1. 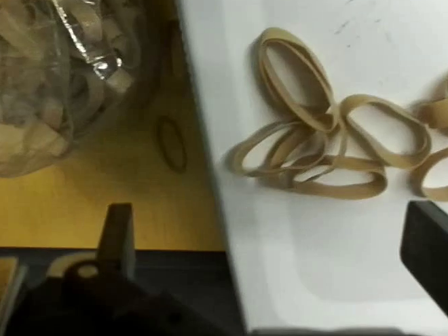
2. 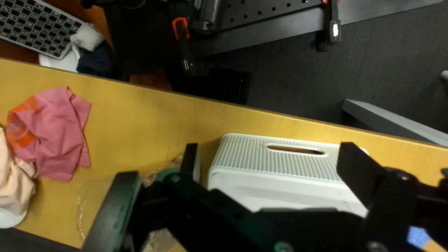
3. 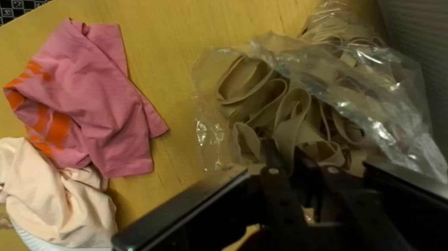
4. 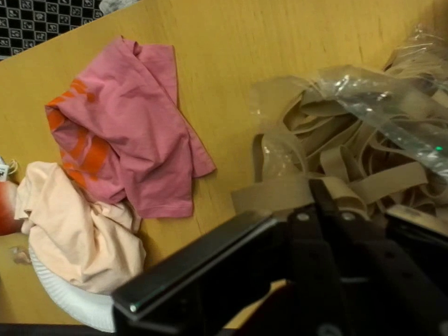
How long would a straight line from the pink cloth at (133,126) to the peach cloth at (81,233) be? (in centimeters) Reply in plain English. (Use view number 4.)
Estimated: 16.0 centimeters.
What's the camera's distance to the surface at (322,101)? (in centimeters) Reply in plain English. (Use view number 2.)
Around 120.8 centimeters.
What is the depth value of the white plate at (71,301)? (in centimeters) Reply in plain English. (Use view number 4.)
60.4 centimeters from the camera.
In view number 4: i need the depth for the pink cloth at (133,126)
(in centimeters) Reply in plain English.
It's about 39.2 centimeters away.
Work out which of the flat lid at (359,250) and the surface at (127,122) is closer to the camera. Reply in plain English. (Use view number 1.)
The flat lid at (359,250) is in front.
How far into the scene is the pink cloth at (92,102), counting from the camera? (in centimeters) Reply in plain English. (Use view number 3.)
37.0 centimeters from the camera.
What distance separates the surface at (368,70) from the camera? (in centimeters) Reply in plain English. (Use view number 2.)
113.9 centimeters, roughly.
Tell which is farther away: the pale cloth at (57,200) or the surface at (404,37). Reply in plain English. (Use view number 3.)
The pale cloth at (57,200) is the farther one.
